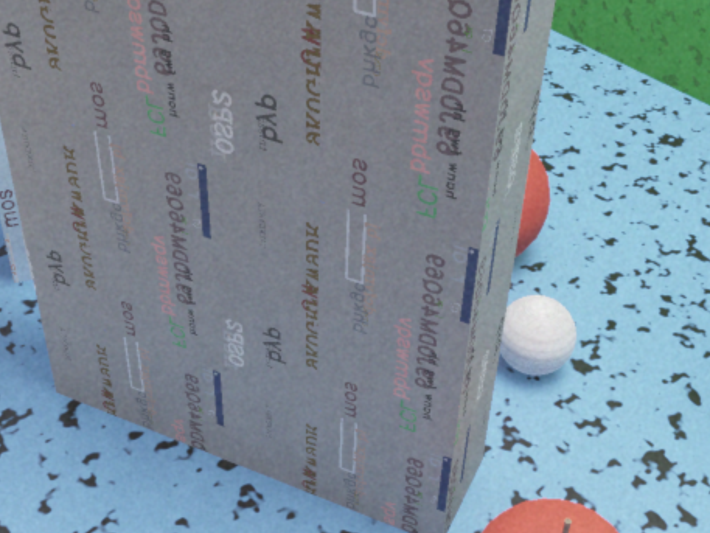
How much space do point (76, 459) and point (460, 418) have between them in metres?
0.185

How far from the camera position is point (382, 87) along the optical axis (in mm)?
325

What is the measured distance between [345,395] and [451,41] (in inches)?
6.54

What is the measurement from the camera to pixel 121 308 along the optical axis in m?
0.449

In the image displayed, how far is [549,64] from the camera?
2.574 feet

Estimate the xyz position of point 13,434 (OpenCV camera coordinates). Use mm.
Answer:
(-157, 77, 491)

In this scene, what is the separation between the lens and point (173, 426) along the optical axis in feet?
1.587

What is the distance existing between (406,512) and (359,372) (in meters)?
0.076

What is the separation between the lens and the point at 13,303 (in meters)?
0.560

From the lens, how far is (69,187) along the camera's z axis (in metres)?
0.419

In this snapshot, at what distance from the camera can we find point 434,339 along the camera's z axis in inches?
14.91

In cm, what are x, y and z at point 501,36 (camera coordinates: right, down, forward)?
(4.2, -6.6, 29.7)

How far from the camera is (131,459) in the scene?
0.481 m

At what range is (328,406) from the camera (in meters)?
0.427

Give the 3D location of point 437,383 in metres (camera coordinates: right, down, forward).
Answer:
(0.031, 0.043, 0.391)
